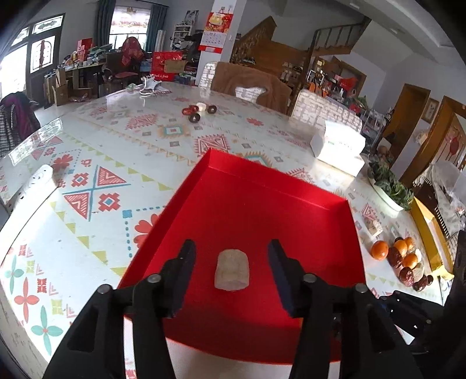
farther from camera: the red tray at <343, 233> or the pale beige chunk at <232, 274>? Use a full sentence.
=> Of the two, the red tray at <343, 233> and the pale beige chunk at <232, 274>, the farther is the red tray.
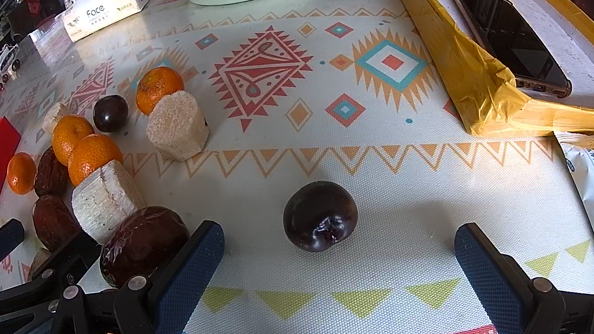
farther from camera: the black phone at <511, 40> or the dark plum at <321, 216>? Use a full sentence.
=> Of the two, the black phone at <511, 40> and the dark plum at <321, 216>, the farther is the black phone.
